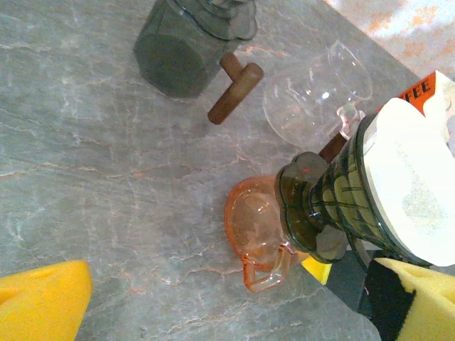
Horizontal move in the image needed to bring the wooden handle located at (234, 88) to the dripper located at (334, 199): right.
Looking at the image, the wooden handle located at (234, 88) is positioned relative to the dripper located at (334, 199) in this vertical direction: up.
